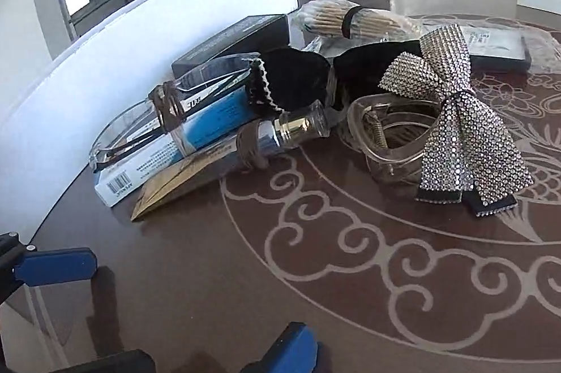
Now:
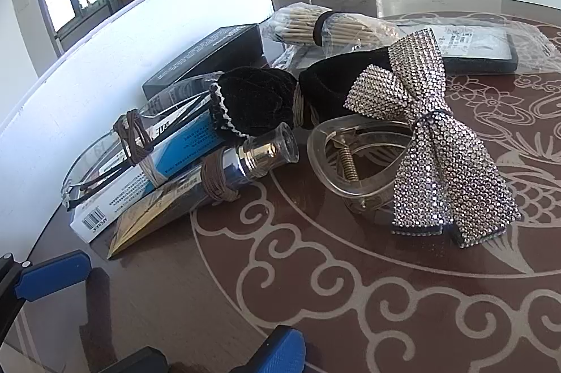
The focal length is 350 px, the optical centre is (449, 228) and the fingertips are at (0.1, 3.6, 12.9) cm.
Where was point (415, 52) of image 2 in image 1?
[444, 43]
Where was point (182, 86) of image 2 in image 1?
[214, 65]
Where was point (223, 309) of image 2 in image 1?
[250, 264]
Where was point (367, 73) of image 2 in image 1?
[400, 58]
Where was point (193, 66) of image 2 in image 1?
[223, 49]
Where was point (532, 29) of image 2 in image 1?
[545, 34]
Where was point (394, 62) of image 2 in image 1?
[425, 51]
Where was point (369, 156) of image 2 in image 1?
[393, 135]
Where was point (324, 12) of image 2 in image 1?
[353, 6]
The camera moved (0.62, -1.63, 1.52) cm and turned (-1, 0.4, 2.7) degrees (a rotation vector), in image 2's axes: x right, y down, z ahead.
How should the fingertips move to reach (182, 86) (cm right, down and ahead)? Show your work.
In image 1: (214, 65)
Lens distortion: too large to triangulate
Depth ≈ 16.5 cm
Right of the camera ≈ -17.6 cm
Down from the camera ≈ -9.4 cm
From the fingertips = (right, down, depth) - fingertips = (-17.6, -9.4, 16.5) - (0.1, 3.6, 12.9) = (-17.7, -13.0, 3.6) cm
If I closed now, would that point be between the fingertips? no
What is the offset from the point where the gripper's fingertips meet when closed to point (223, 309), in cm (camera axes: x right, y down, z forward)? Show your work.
In image 1: (250, 264)
Lens distortion: too large to triangulate
Depth ≈ 12.2 cm
Right of the camera ≈ -9.5 cm
Down from the camera ≈ 3.4 cm
From the fingertips = (right, down, depth) - fingertips = (-9.5, 3.4, 12.2) - (0.1, 3.6, 12.9) = (-9.6, -0.2, -0.7) cm
If I closed now, would that point be between the fingertips? no
